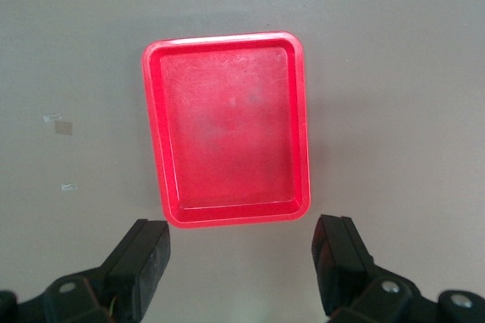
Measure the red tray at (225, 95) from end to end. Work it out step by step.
Physical size ≈ 33.1 cm
Opposite edges: (220, 37), (234, 224)
Apparent size = √((234 - 220)² + (224 - 37)²) = 188 px
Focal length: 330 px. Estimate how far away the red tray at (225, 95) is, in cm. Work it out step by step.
Distance = focal length × physical size / apparent size = 330 × 33.1 / 188 = 58.1 cm
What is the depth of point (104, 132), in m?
0.585
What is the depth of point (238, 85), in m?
0.574
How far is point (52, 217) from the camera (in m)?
0.615
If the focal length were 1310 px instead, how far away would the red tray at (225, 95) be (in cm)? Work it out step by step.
Distance = focal length × physical size / apparent size = 1310 × 33.1 / 188 = 230.6 cm
